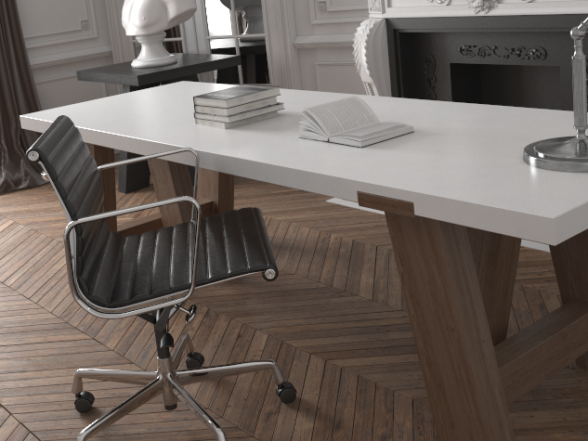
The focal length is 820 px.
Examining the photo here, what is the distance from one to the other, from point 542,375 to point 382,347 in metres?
0.64

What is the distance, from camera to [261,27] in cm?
514

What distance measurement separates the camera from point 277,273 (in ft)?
6.92

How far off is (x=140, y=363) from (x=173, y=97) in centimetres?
128

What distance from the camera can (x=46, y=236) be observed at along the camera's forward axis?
4327mm

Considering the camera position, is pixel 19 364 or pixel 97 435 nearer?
pixel 97 435

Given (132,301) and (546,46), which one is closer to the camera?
(132,301)

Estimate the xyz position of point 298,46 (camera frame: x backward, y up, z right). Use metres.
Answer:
(-5.07, 1.08, 0.03)

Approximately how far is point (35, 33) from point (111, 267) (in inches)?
149

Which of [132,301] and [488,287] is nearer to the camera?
[132,301]

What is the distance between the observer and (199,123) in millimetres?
2958

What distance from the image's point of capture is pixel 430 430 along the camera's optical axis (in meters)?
2.37

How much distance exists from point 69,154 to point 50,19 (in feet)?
12.5

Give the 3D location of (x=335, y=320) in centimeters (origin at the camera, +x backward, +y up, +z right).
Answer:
(-307, -36, 15)

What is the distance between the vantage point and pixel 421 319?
7.06 ft

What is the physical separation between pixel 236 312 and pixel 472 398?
50.7 inches

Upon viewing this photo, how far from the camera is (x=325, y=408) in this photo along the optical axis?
2.52 meters

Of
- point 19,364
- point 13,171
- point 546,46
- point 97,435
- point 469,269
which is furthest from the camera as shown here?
point 13,171

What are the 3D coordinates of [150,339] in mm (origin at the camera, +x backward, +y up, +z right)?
(-3045, -433, -529)

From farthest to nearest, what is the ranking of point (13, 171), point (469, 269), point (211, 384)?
point (13, 171), point (211, 384), point (469, 269)

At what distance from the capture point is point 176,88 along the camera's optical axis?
3888mm

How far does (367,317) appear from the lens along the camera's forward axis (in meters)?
3.07

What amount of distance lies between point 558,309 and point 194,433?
3.67ft
